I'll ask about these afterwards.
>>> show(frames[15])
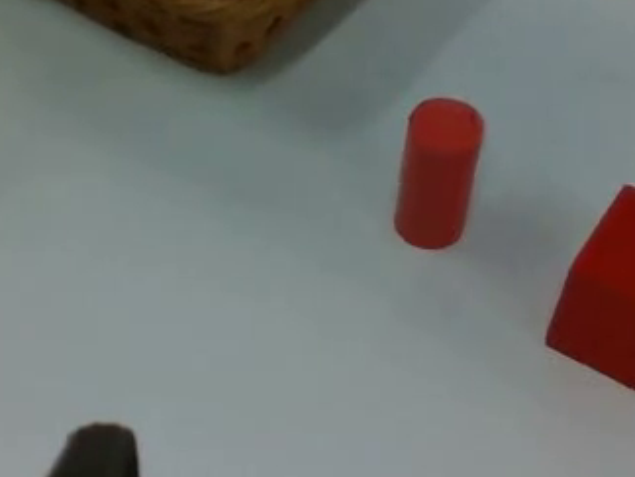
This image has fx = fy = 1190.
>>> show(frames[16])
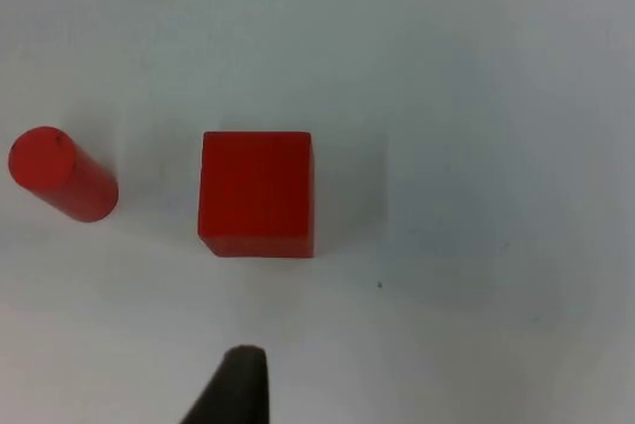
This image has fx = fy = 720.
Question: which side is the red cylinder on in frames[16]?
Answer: Left.

